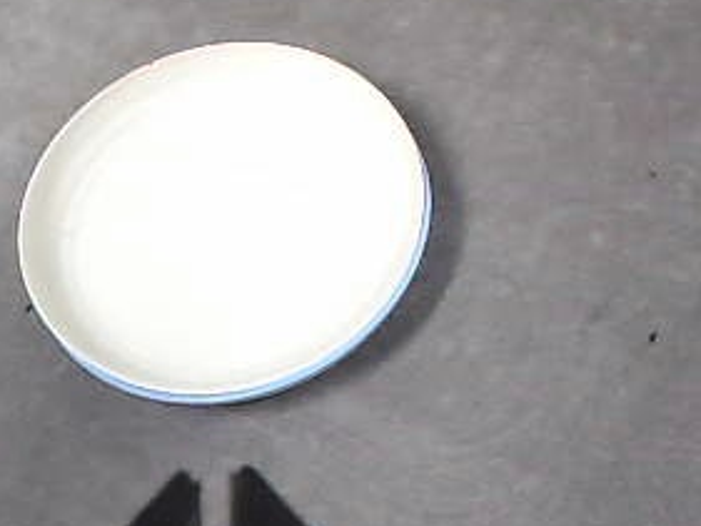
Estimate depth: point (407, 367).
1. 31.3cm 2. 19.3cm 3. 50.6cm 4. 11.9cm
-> 3.
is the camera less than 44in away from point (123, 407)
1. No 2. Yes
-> 2.
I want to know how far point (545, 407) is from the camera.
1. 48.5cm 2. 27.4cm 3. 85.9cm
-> 1.
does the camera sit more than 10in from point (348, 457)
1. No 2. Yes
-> 2.
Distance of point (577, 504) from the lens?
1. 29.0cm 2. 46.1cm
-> 2.
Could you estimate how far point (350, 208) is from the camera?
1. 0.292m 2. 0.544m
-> 2.
